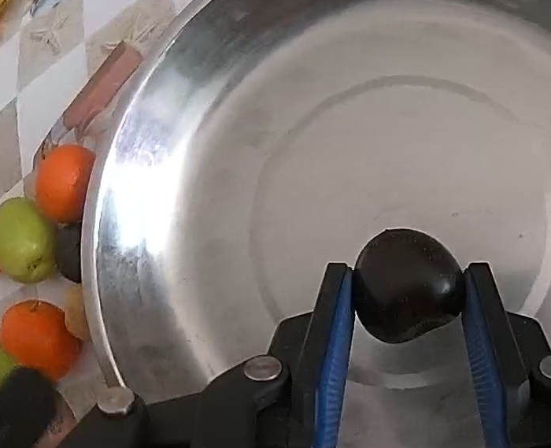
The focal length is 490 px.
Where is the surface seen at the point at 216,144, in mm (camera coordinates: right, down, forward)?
(-25, -32, 201)

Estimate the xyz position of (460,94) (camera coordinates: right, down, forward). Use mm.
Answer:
(66, -47, 162)

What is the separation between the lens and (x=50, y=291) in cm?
23.7

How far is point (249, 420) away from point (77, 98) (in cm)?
23.1

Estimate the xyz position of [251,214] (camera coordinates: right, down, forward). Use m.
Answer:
(-0.009, -0.004, 0.190)

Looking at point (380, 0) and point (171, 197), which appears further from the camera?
point (171, 197)

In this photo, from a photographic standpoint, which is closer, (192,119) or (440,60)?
(440,60)

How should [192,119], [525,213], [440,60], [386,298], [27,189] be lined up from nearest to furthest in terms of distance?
[386,298]
[525,213]
[440,60]
[192,119]
[27,189]

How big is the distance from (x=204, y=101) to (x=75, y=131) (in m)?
0.094

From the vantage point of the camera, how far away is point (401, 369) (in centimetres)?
15.5

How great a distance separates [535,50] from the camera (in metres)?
0.148

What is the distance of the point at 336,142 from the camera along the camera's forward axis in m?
0.180

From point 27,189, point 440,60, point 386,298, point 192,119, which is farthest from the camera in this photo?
point 27,189

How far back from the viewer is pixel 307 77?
189 millimetres

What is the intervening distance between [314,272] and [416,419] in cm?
6.3

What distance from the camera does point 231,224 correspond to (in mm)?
192

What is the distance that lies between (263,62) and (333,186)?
6.3cm

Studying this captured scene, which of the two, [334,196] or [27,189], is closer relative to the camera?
[334,196]

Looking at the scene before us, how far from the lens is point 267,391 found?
79 millimetres

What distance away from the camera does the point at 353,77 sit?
0.181 m

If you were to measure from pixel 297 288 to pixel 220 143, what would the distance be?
68 millimetres

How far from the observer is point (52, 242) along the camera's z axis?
22.1 cm

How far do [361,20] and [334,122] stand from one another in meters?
0.044
